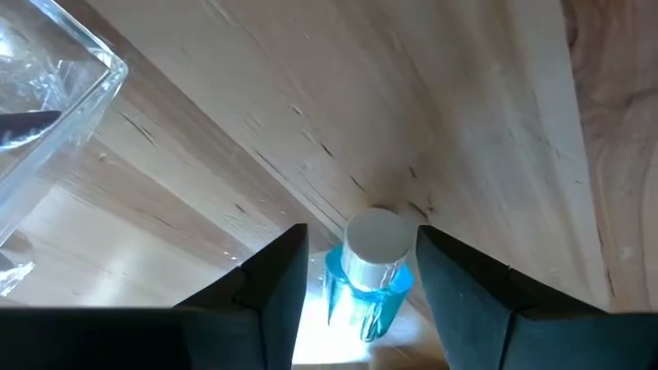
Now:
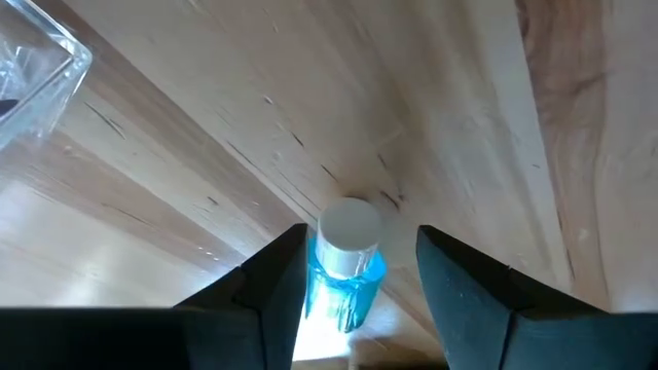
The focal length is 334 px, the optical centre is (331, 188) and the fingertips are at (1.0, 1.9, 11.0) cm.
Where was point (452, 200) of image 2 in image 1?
[485, 214]
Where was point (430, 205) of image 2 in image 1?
[461, 218]
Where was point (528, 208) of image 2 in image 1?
[567, 224]
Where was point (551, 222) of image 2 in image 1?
[591, 239]
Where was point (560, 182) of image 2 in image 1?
[603, 198]
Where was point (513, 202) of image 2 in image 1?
[550, 218]
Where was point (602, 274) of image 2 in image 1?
[646, 293]
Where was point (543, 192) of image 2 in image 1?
[583, 208]
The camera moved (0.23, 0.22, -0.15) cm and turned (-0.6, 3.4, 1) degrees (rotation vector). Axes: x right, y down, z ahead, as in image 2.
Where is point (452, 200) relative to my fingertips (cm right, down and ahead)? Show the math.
In image 1: (485, 214)
Lens distortion: small
With the camera's turn undone = (485, 214) rotated by (0.6, -3.4, -1) degrees = (462, 207)
Shift in x = 462 − 452 = 10 px
Pixels from centre = 462 − 331 = 131 px
Depth = (focal length × move right − pixels from centre × move ahead) / shift = (334 × 0.23 − 131 × (-0.15)) / 10 = (76.82 − (-19.65)) / 10 = 96.47 / 10 = 9.6 cm
Right of the camera = (x − centre x) × depth / focal length = (452 − 331) × 9.6 / 334 = 3.5 cm
Down from the camera = (y − centre y) × depth / focal length = (200 − 188) × 9.6 / 334 = 0.3 cm
Offset = (right, down, depth) − fingertips = (3.5, 0.3, 9.6) − (1.0, 1.9, 11.0) = (2.5, -1.6, -1.4) cm
Between the fingers? no
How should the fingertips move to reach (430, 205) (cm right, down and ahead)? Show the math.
In image 1: (461, 218)
Lens distortion: small
With the camera's turn undone = (461, 218) rotated by (0.6, -3.4, -1) degrees = (439, 212)
Shift in x = 439 − 430 = 9 px, too small to triangulate
Depth by eye ≈ 10.0 cm
Right of the camera = (x − centre x) × depth / focal length = (430 − 331) × 10.0 / 334 = 3.0 cm
Down from the camera = (y − centre y) × depth / focal length = (205 − 188) × 10.0 / 334 = 0.5 cm
Offset = (right, down, depth) − fingertips = (3.0, 0.5, 10.0) − (1.0, 1.9, 11.0) = (2.0, -1.4, -1.0) cm
Between the fingers? maybe
